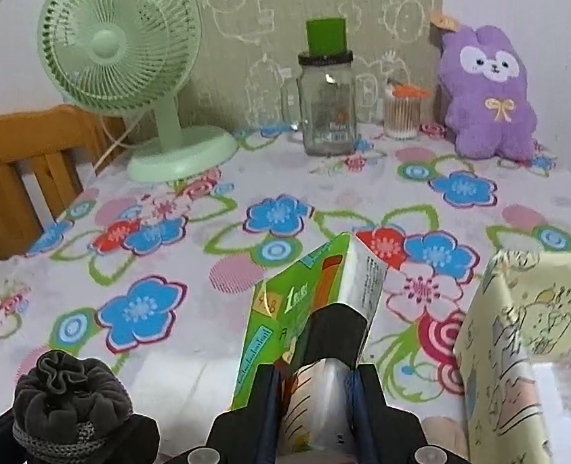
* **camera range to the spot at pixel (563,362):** 0.22 metres.
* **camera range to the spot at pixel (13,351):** 0.32 metres.
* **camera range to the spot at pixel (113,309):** 0.35 metres.
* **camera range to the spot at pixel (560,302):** 0.20 metres.
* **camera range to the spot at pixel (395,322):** 0.30 metres.
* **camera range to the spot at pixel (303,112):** 0.54 metres.
